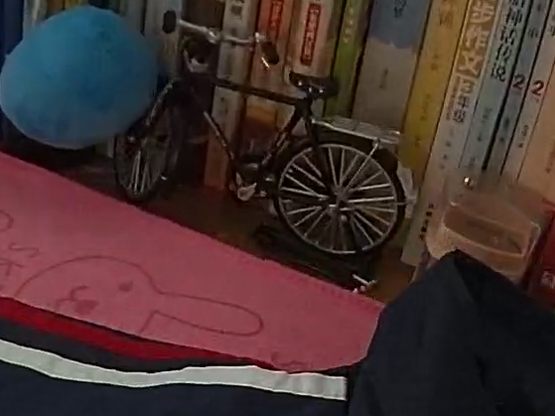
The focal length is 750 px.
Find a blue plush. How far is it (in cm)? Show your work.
Pixel: (77, 81)
Endpoints: (24, 134), (130, 27)
Size in pixels = √((130 - 24)² + (134 - 27)²) = 151 px
Actual size ≈ 7.4 cm
Depth = focal length · actual size / size in pixels = 750 · 7.4 / 151 = 36.8 cm
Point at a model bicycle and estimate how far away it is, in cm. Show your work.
Pixel: (332, 185)
Endpoints: (150, 106), (397, 173)
Size in pixels = √((397 - 150)² + (173 - 106)²) = 256 px
Actual size ≈ 12.8 cm
Depth = focal length · actual size / size in pixels = 750 · 12.8 / 256 = 37.5 cm
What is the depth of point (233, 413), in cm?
25.1
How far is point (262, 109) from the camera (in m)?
0.363
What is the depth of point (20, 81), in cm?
34.7
